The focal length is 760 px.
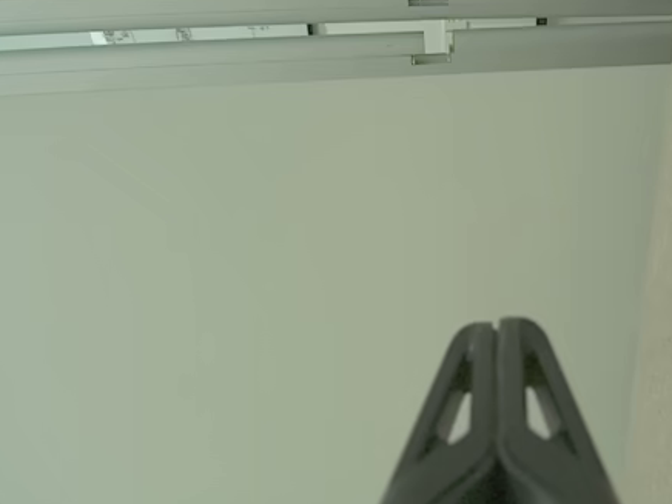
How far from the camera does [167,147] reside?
0.76m

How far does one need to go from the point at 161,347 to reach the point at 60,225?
0.551ft

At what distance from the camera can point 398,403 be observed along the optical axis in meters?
0.90

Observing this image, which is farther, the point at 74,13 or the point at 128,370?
the point at 128,370

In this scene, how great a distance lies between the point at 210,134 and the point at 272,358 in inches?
10.47

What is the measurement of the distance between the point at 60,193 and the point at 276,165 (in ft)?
0.70

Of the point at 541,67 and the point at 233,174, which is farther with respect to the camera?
the point at 233,174

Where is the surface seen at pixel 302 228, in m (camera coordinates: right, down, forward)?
(-0.031, -0.023, 0.792)

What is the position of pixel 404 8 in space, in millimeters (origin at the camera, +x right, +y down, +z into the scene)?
(62, -215, 680)

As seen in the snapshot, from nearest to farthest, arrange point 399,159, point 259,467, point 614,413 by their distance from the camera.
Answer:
point 399,159 < point 614,413 < point 259,467

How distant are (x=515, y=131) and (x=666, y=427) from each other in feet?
1.31

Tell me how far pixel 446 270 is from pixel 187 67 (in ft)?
1.05

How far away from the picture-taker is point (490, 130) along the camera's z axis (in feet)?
2.36

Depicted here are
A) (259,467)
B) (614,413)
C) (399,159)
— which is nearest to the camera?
(399,159)

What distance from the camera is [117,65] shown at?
2.381ft

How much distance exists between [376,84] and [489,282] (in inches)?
9.64

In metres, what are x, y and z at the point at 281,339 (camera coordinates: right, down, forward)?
(-0.057, 0.099, 0.862)

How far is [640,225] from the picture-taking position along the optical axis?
2.464 ft

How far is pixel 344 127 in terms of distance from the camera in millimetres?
734

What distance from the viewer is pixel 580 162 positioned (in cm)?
72.6

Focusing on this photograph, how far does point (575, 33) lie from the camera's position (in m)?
0.67

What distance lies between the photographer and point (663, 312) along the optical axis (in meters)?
0.39
